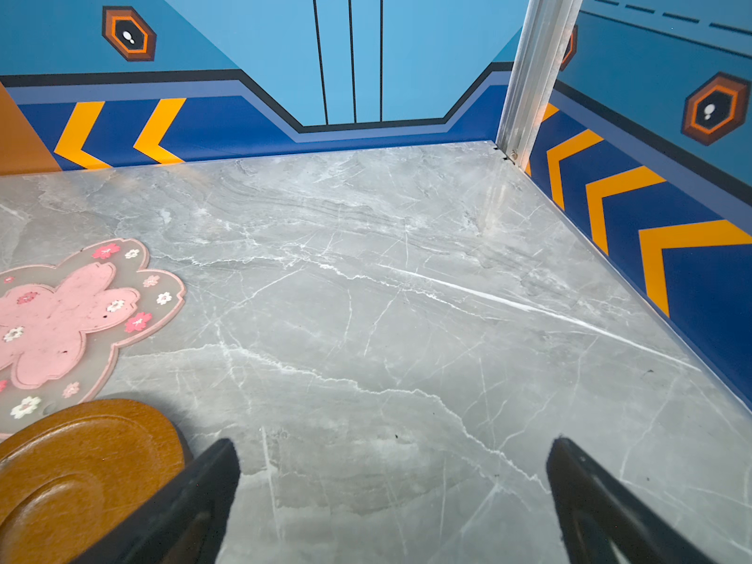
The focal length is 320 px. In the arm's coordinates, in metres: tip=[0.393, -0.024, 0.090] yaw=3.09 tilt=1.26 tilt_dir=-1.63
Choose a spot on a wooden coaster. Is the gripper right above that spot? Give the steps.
Wooden coaster: pixel (41, 498)
Going straight down, the gripper lands at: (384, 514)
Error right in the picture ~ -0.160 m
Error up in the picture ~ 0.005 m
Picture right, in the arm's axes = (cos(yaw), sin(yaw)) = (cos(3.09), sin(3.09)) = (-0.999, 0.052)
Picture up, in the arm's axes = (-sin(yaw), cos(yaw)) = (-0.052, -0.999)
Move = error right * picture right + error up * picture up = -0.160 * (-0.999, 0.052) + 0.005 * (-0.052, -0.999) = (0.160, -0.013) m
Target = tip + move = (0.393, -0.024) + (0.160, -0.013) = (0.553, -0.037) m
Distance to move = sqrt(0.160**2 + (-0.013)**2) = 0.161 m
Lined up (within 0.02 m)? 0.161 >= 0.02, so no
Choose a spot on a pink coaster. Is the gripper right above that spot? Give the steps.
Pink coaster: pixel (47, 322)
Going straight down, the gripper lands at: (384, 514)
Error right in the picture ~ -0.233 m
Error up in the picture ~ 0.102 m
Picture right, in the arm's axes = (cos(yaw), sin(yaw)) = (cos(3.09), sin(3.09)) = (-0.999, 0.052)
Picture up, in the arm's axes = (-sin(yaw), cos(yaw)) = (-0.052, -0.999)
Move = error right * picture right + error up * picture up = -0.233 * (-0.999, 0.052) + 0.102 * (-0.052, -0.999) = (0.227, -0.114) m
Target = tip + move = (0.393, -0.024) + (0.227, -0.114) = (0.620, -0.138) m
Distance to move = sqrt(0.227**2 + (-0.114)**2) = 0.254 m
Lined up (within 0.02 m)? 0.254 >= 0.02, so no
